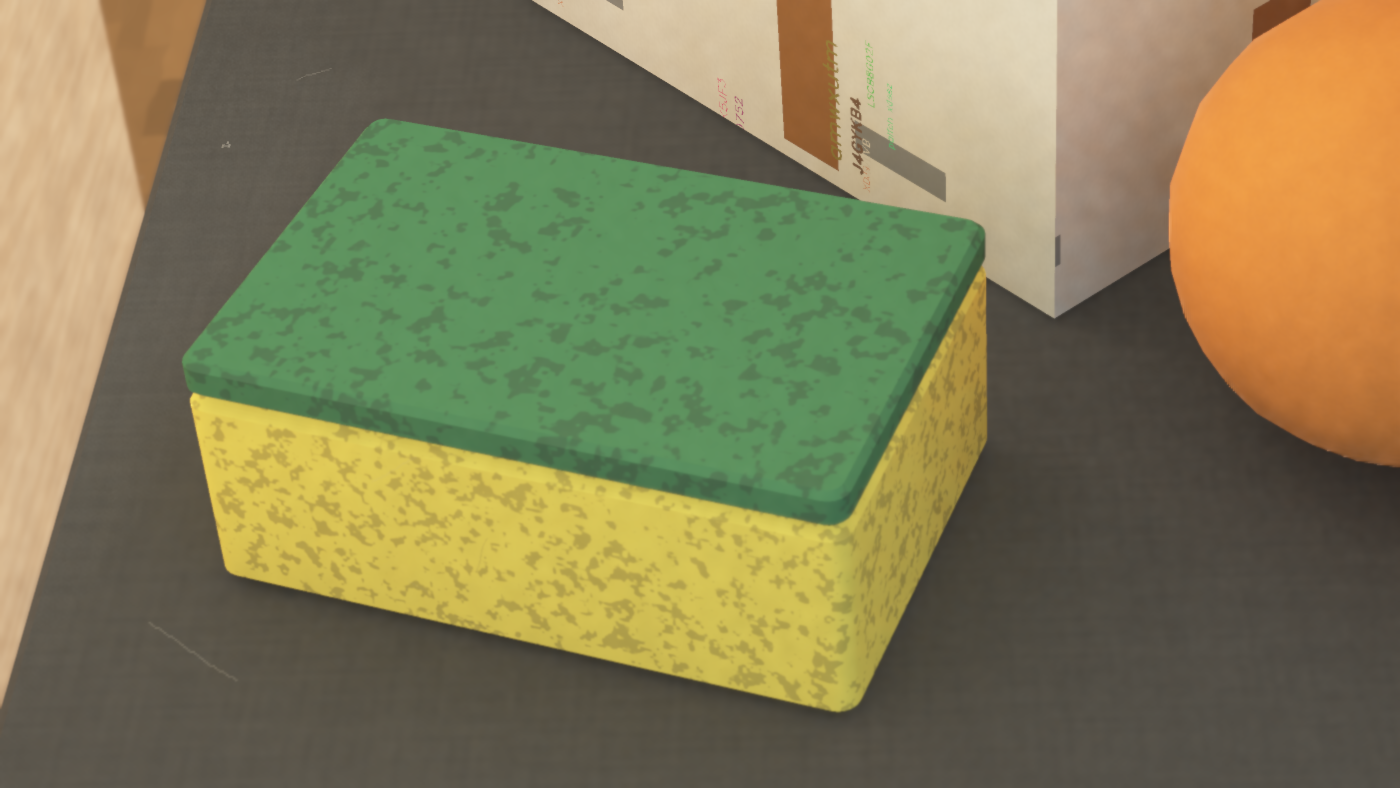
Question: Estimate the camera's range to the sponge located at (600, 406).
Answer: Roughly 41.8 centimetres from the viewpoint.

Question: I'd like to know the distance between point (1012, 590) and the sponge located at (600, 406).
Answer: 6.8 centimetres

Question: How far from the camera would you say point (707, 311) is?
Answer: Roughly 43.2 centimetres from the viewpoint.

